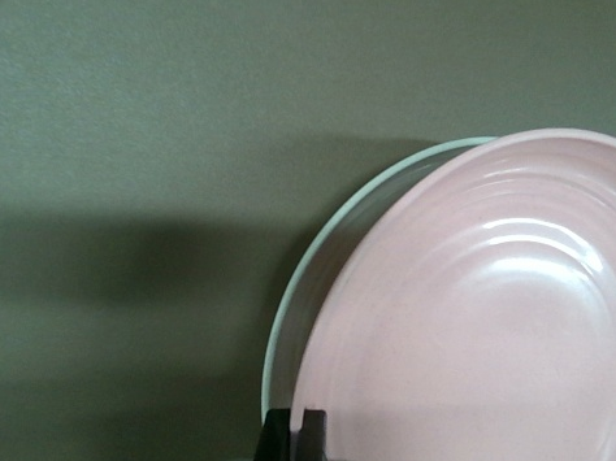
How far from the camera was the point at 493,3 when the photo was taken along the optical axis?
227 mm

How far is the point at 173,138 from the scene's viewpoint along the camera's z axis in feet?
0.610

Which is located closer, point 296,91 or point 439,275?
point 439,275

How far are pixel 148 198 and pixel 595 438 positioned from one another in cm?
19.7

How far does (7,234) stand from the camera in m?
0.171

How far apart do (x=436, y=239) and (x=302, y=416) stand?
0.072 m

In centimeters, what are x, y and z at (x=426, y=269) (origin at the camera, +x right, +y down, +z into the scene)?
(4.0, 1.3, 16.9)

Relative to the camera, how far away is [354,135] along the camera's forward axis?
210 mm

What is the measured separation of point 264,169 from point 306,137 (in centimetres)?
2.2

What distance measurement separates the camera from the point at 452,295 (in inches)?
6.82

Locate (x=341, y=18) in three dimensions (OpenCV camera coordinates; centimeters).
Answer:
(1.3, -8.4, 20.3)

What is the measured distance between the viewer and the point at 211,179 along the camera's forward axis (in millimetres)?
192

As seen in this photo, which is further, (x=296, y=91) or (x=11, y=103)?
(x=296, y=91)

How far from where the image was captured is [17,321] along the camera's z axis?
0.571 feet

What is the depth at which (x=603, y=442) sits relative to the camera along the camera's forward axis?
192 millimetres

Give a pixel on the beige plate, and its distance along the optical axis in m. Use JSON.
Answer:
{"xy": [298, 308], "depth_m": 0.183}

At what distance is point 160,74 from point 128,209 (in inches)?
1.95

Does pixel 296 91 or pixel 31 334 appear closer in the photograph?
pixel 31 334
